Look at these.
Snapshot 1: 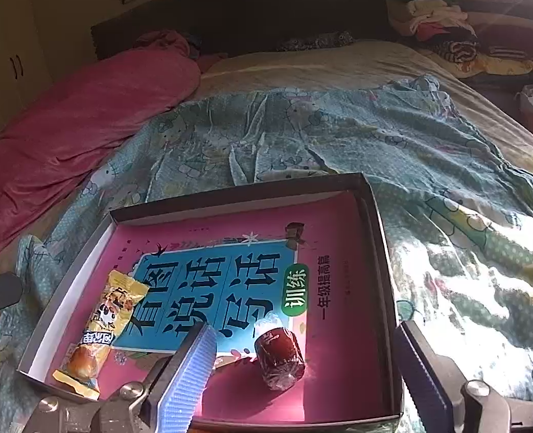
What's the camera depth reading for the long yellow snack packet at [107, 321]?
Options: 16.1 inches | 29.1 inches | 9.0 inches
9.0 inches
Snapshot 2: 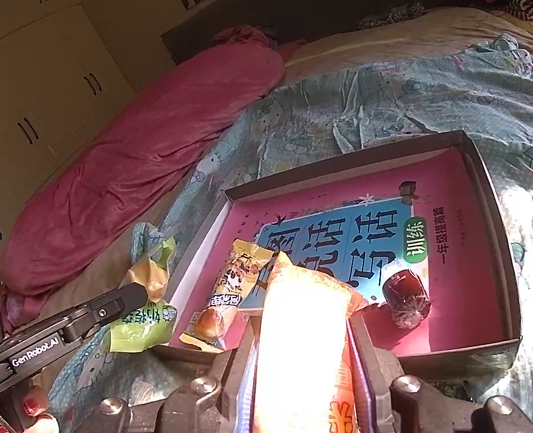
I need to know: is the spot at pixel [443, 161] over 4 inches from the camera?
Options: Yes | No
Yes
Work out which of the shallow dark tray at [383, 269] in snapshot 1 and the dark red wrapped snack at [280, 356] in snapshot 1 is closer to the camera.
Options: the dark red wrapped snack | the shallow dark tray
the dark red wrapped snack
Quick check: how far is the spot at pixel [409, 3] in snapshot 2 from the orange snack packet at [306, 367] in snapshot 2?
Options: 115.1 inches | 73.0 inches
73.0 inches
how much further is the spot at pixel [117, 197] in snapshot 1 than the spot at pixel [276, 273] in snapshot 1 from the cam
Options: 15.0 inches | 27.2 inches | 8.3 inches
8.3 inches
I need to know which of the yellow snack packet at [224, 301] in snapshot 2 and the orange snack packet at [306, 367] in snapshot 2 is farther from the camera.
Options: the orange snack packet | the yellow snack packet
the yellow snack packet
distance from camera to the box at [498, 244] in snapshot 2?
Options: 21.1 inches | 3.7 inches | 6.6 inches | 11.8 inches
6.6 inches
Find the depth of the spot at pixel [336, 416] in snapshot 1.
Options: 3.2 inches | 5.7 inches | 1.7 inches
5.7 inches
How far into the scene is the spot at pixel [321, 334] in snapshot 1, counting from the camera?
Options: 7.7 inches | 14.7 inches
7.7 inches
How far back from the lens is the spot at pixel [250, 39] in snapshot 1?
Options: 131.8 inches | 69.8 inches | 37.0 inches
69.8 inches
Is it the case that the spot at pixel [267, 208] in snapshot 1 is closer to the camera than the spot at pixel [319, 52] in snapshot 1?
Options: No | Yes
Yes
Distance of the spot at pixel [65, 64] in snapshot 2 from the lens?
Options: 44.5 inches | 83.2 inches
83.2 inches
